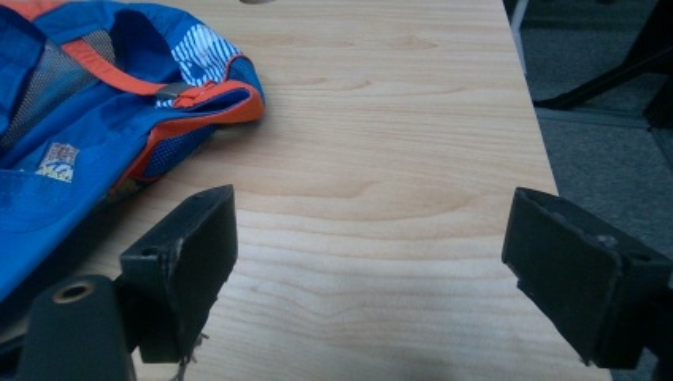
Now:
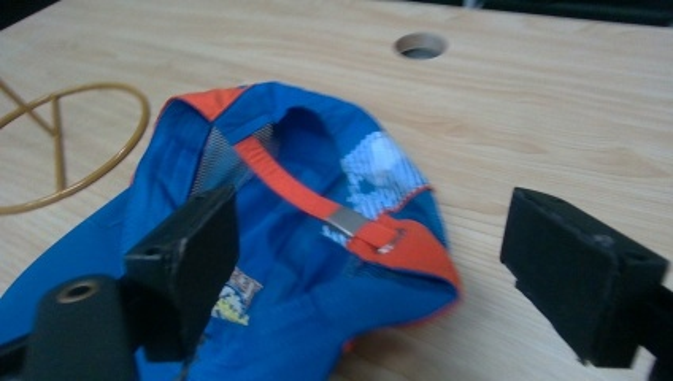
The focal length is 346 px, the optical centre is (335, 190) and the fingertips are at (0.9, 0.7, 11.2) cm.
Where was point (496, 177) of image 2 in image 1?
[314, 63]
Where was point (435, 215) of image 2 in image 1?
[253, 76]
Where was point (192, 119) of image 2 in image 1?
[19, 37]
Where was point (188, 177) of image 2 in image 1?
[14, 83]
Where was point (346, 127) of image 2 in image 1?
[175, 27]
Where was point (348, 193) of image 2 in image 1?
[181, 79]
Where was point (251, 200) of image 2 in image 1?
[90, 99]
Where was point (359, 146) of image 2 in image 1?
[184, 37]
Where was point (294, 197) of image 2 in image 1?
[129, 87]
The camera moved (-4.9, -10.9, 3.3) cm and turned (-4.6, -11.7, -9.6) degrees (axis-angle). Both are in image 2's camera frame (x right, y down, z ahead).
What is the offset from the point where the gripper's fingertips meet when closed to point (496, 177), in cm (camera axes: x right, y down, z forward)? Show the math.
Same point in image 1: (314, 63)
Lens distortion: small
Without the rotation = (314, 63) rotated by (4.6, 11.7, 9.6) degrees = (410, 33)
Disparity in y = 33 − 177 = -144 px
Pixels from centre = 33 − 190 = -157 px
Depth = (focal length × move down − pixels from centre × move ahead) / disparity = (346 × (-10.9) − (-157) × 3.3) / (-144) = (-3771.4 − (-518.1)) / (-144) = -3253.3 / (-144) = 22.6 cm
Right of the camera = (x − centre x) × depth / focal length = (496 − 335) × 22.6 / 346 = 10.5 cm
Down from the camera = (y − centre y) × depth / focal length = (177 − 190) × 22.6 / 346 = -0.8 cm
From the fingertips = (right, down, depth) − fingertips = (10.5, -0.8, 22.6) − (0.9, 0.7, 11.2) = (9.6, -1.5, 11.4) cm
If I closed now, would that point be between the fingertips? no
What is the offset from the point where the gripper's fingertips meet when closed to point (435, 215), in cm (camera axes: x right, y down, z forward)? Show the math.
Same point in image 1: (253, 76)
Lens distortion: small
Without the rotation = (253, 76) rotated by (4.6, 11.7, 9.6) degrees = (346, 41)
Disparity in y = 41 − 215 = -174 px
Pixels from centre = 41 − 190 = -149 px
Depth = (focal length × move down − pixels from centre × move ahead) / disparity = (346 × (-10.9) − (-149) × 3.3) / (-174) = (-3771.4 − (-491.7)) / (-174) = -3279.7 / (-174) = 18.8 cm
Right of the camera = (x − centre x) × depth / focal length = (435 − 335) × 18.8 / 346 = 5.4 cm
Down from the camera = (y − centre y) × depth / focal length = (215 − 190) × 18.8 / 346 = 1.4 cm
From the fingertips = (right, down, depth) − fingertips = (5.4, 1.4, 18.8) − (0.9, 0.7, 11.2) = (4.5, 0.7, 7.6) cm
If I closed now, would that point be between the fingertips? no
